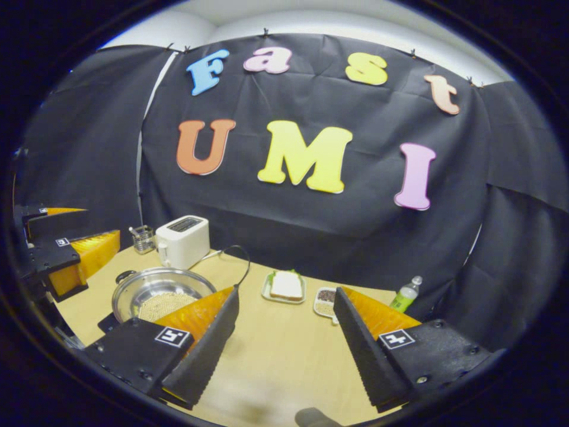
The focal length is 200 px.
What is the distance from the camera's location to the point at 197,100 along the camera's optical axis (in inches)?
27.78

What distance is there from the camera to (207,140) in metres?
0.746

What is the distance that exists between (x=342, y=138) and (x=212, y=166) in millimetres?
567

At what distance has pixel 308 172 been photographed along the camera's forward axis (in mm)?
767

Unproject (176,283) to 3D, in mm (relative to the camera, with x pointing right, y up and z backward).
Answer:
(-295, -214, -431)

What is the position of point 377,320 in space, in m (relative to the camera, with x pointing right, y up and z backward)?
(0.054, -0.070, -0.085)

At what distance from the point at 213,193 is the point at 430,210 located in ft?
3.147

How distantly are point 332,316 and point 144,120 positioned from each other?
126.2cm

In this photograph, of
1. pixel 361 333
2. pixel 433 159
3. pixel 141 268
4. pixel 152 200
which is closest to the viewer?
pixel 361 333

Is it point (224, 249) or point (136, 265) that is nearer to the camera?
point (136, 265)

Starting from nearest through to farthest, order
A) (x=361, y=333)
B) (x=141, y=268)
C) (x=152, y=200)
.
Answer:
(x=361, y=333)
(x=141, y=268)
(x=152, y=200)

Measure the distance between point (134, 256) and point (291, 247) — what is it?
0.672m

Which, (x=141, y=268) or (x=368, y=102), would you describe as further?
(x=368, y=102)

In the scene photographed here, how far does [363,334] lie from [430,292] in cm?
102.9

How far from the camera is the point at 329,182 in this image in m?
0.750

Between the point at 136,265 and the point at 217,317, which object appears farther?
the point at 136,265

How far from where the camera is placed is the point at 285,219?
2.636ft

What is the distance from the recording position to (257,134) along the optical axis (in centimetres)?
75.6

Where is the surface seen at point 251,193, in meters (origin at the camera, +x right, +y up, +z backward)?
(-0.139, 0.099, -0.799)

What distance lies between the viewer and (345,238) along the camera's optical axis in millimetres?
768

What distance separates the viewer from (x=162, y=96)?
66.5 cm

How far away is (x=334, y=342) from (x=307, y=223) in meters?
0.527

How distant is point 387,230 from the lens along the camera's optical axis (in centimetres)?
71.7
